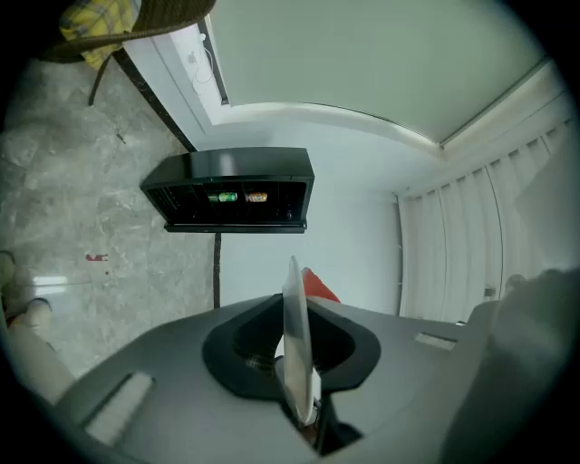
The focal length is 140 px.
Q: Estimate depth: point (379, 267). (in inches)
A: 66.9 in.
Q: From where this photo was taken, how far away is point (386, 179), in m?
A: 1.444 m.
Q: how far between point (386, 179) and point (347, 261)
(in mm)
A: 1151 mm.
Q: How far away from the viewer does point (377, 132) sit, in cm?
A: 81.3 cm.
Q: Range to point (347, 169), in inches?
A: 51.1 in.
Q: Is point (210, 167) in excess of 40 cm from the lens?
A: Yes.
